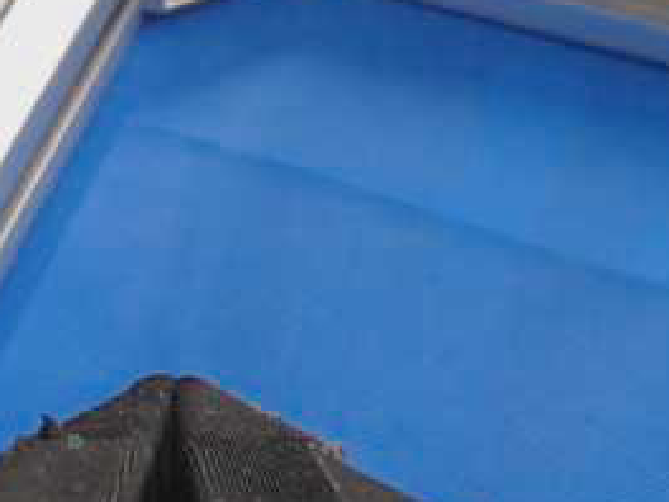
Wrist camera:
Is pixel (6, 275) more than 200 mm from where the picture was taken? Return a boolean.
true

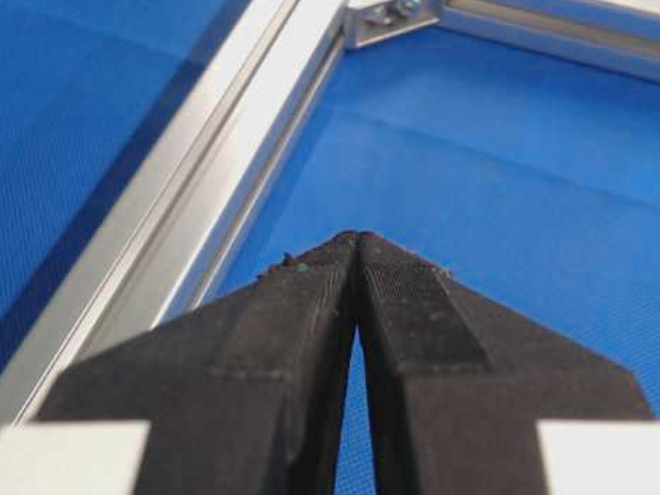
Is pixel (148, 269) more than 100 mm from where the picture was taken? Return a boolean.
true

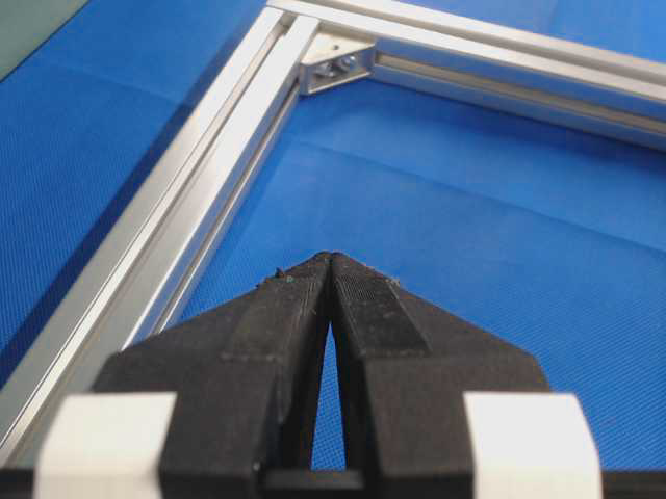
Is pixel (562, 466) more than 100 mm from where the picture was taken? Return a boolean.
false

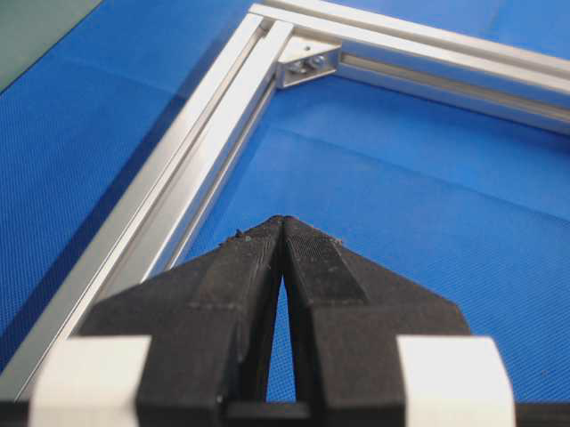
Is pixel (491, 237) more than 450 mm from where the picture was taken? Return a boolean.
false

